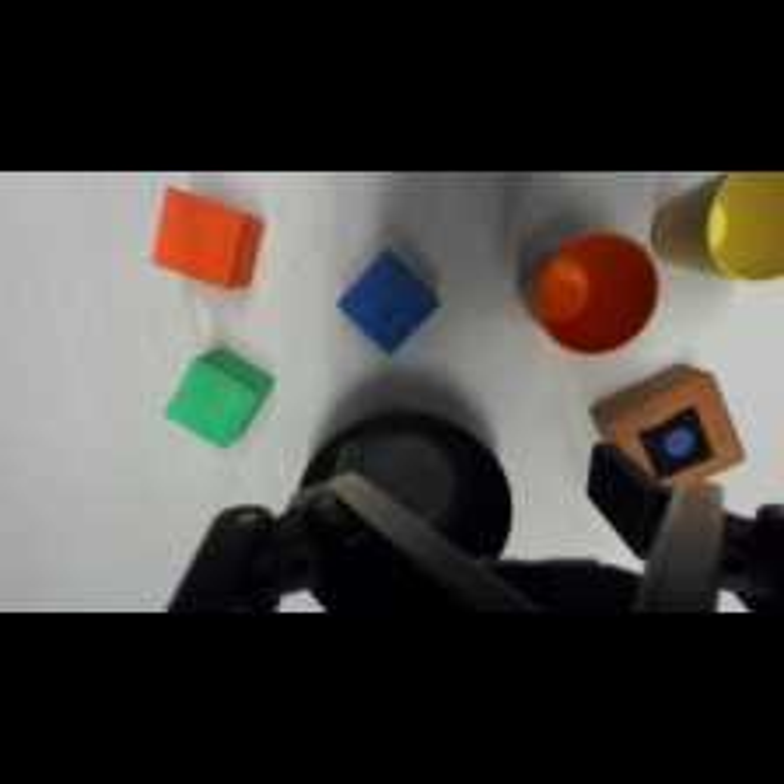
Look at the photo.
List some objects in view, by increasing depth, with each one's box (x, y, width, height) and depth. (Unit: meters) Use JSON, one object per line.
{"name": "orange block", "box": [154, 189, 112, 101], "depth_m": 0.299}
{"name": "blue block", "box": [340, 252, 101, 102], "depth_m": 0.309}
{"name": "yellow cup", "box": [651, 172, 133, 112], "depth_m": 0.323}
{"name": "brown wooden block", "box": [592, 364, 154, 122], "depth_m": 0.330}
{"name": "green block", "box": [164, 350, 112, 98], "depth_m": 0.330}
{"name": "orange cup", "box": [522, 234, 136, 123], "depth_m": 0.332}
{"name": "black bowl", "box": [301, 413, 210, 147], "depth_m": 0.391}

